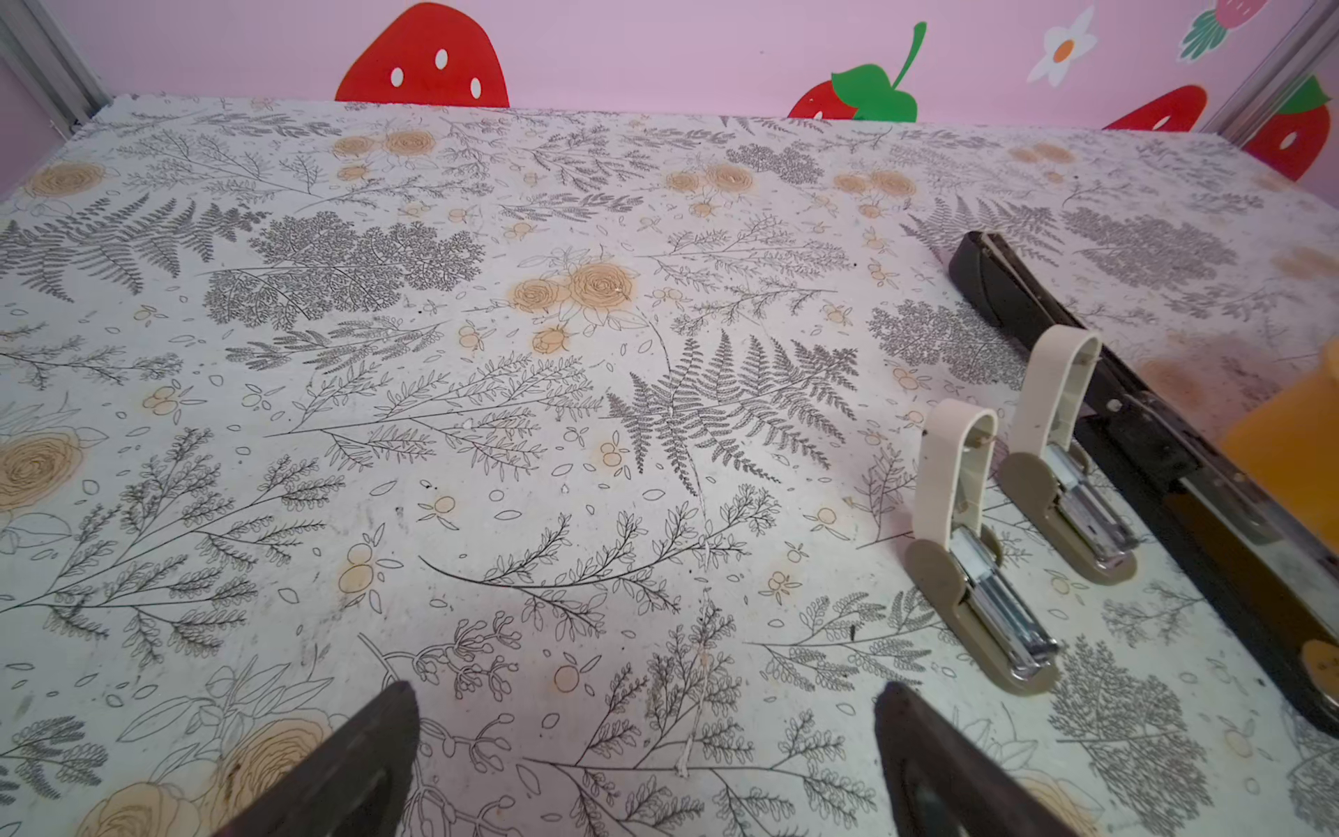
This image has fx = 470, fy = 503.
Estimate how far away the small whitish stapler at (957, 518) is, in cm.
17.5
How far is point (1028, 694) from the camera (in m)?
0.183
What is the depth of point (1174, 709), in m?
0.189
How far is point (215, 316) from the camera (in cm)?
26.0
